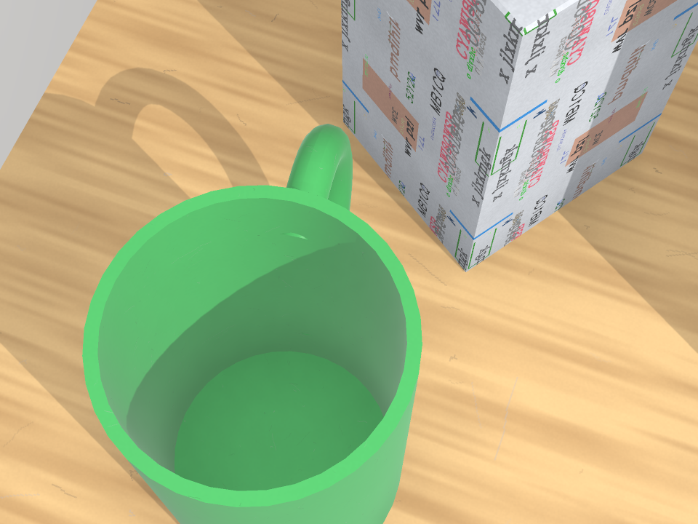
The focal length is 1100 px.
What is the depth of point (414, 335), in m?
0.216
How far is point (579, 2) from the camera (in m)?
0.225
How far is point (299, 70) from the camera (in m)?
0.363
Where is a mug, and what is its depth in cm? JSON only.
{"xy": [260, 351], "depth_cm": 31.8}
